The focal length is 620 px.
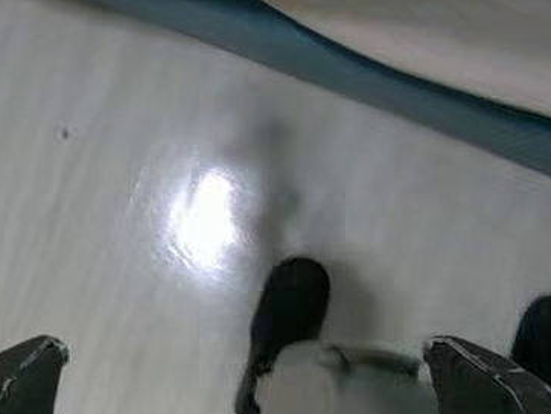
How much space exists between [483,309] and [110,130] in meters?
0.42

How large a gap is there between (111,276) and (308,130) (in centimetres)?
25.4

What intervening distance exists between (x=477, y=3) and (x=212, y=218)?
425mm

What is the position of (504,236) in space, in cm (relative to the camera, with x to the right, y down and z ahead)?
(22.6, 3.1, 64.1)

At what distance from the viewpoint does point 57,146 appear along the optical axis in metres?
0.65

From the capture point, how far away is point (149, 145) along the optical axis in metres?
0.64

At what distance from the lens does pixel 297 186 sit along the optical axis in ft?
2.12

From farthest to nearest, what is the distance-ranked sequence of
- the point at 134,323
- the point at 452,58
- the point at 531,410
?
the point at 134,323, the point at 452,58, the point at 531,410

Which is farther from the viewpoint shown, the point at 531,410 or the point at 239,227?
the point at 239,227

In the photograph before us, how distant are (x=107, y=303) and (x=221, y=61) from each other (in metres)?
0.28

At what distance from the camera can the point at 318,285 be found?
0.59 m

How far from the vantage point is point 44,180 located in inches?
24.93

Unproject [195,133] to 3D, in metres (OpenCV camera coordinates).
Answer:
(-0.085, -0.076, 0.645)

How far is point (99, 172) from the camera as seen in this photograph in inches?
25.21

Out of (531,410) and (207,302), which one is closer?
(531,410)

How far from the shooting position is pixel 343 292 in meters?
0.64

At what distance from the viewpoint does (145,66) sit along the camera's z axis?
635 mm

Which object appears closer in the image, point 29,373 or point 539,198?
point 29,373

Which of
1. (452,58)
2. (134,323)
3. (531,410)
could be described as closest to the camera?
(531,410)

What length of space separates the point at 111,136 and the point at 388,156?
28.5cm

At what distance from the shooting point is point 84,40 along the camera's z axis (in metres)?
0.64

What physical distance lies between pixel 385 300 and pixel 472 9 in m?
0.42

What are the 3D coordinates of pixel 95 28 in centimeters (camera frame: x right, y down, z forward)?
(-18.8, -18.5, 63.8)
